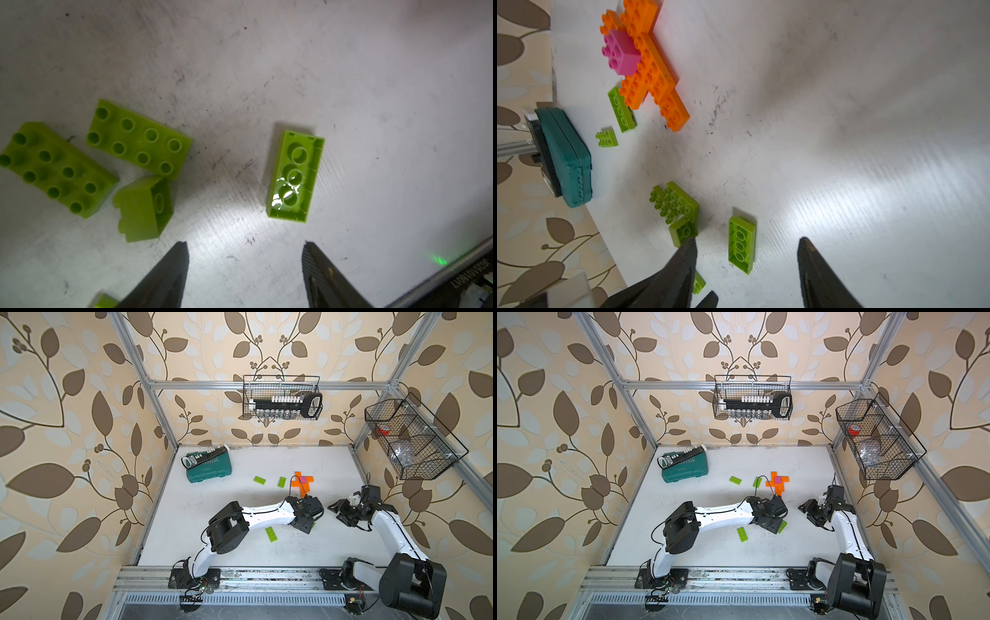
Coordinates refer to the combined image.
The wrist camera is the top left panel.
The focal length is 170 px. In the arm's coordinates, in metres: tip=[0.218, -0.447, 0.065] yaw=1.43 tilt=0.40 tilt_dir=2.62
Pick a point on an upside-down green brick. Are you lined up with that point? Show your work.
Upside-down green brick: at (294, 177)
Going straight down, the gripper lands at: (236, 214)
Offset right in the image ≈ 0.044 m
Offset up in the image ≈ 0.030 m
Image right, in the arm's axes = (cos(yaw), sin(yaw)) = (cos(1.43), sin(1.43)) = (0.140, 0.990)
Image up, in the arm's axes = (-sin(yaw), cos(yaw)) = (-0.990, 0.140)
Move = offset right · image right + offset up · image up = 0.044 · (0.140, 0.990) + 0.030 · (-0.990, 0.140) = (-0.024, 0.048) m
Goal = tip + move = (0.218, -0.447) + (-0.024, 0.048) = (0.194, -0.399) m
Distance to move = √((-0.024)² + 0.048²) = 0.054 m
Lined up (within 0.02 m)? 0.054 ≥ 0.02, so no
